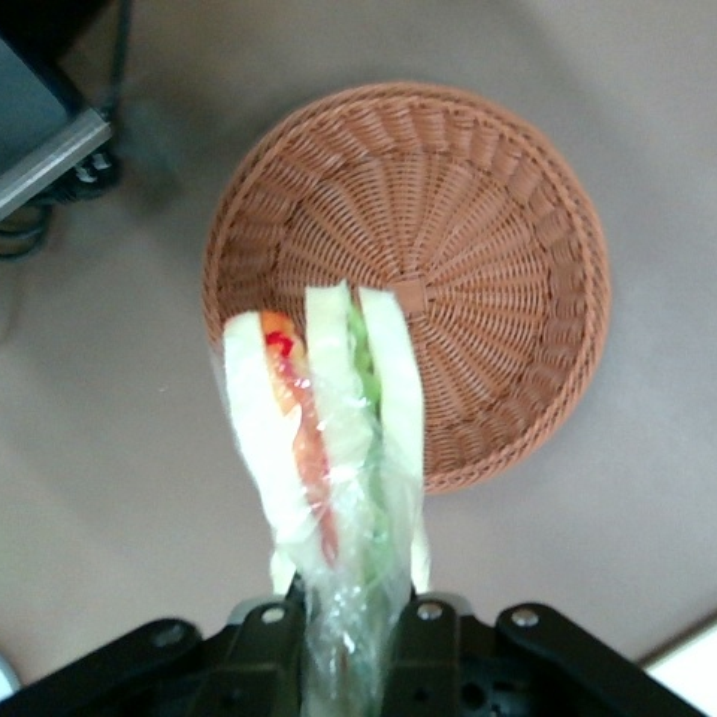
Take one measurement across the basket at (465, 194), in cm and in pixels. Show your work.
True size ≈ 28.7 cm
Edge pixels: (249, 153), (589, 381)
Apparent size = √((589 − 249)² + (381 − 153)²) = 409 px
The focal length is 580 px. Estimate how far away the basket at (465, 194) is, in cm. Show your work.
Distance = focal length × true size / apparent size = 580 × 28.7 / 409 = 40.7 cm
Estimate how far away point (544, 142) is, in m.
0.381
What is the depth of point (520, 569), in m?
0.510
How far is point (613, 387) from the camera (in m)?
0.470
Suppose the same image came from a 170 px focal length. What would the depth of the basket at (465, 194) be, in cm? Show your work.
Distance = focal length × true size / apparent size = 170 × 28.7 / 409 = 11.9 cm
